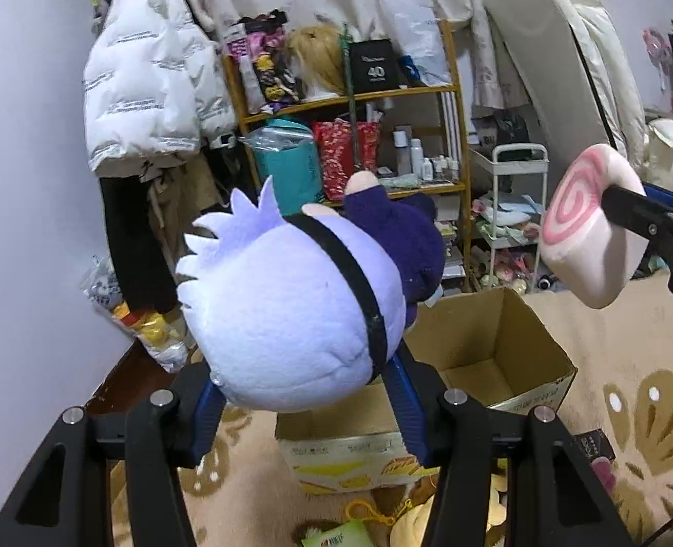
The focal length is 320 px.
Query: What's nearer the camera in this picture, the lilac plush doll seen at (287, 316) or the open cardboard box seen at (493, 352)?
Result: The lilac plush doll is closer to the camera.
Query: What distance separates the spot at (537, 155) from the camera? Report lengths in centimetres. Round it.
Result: It's roughly 74 centimetres from the lens.
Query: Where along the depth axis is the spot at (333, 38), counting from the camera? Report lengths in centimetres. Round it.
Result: Looks like 76 centimetres.
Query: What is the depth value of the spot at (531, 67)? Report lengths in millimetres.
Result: Roughly 713 millimetres.
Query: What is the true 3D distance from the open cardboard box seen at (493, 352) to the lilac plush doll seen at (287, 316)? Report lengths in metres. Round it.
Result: 0.36 metres
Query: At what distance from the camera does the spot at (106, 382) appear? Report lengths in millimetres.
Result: 875 millimetres or so.
